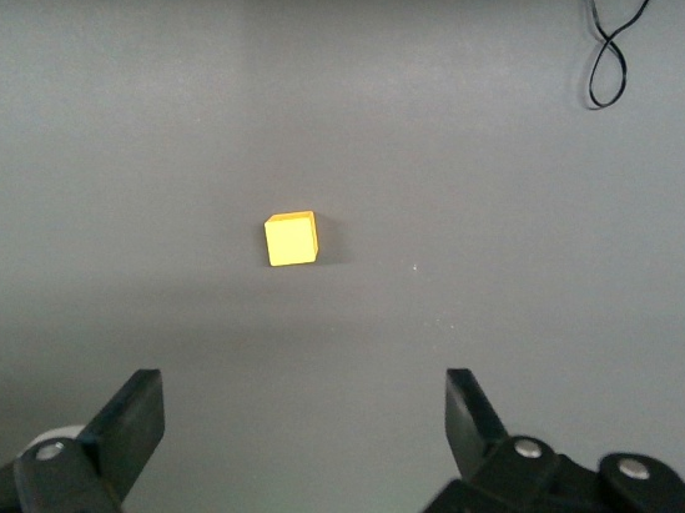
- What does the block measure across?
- About 0.053 m.
